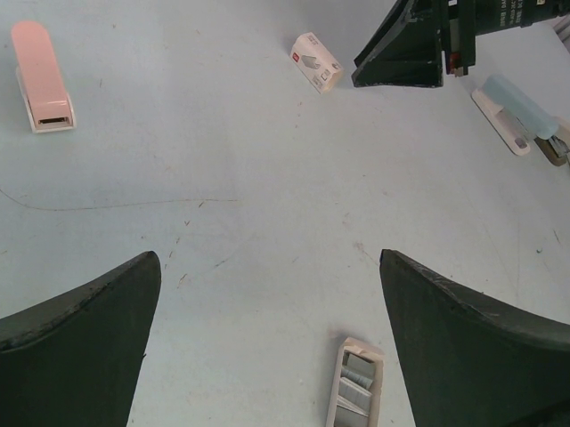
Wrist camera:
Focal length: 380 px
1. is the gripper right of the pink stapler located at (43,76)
Yes.
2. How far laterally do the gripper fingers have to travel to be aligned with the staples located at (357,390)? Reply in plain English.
It's 5.9 cm to the right.
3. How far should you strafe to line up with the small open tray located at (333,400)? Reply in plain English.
From here, 4.1 cm to the right.
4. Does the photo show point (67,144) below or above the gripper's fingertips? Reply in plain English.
In the photo, point (67,144) is above the gripper's fingertips.
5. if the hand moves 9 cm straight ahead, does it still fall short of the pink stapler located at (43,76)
Yes.
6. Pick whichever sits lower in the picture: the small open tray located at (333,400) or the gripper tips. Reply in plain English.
The small open tray located at (333,400) is lower in the picture.
